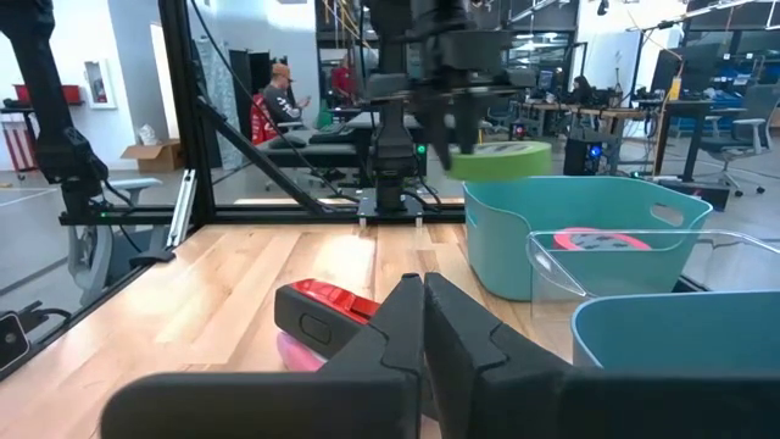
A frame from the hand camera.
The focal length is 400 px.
> Which way must you shift to be aligned with the tape at (502,160): left or right?
right
> how much further forward from the fingertips to the tape at (502,160)
Give it in mm. Number only.
311
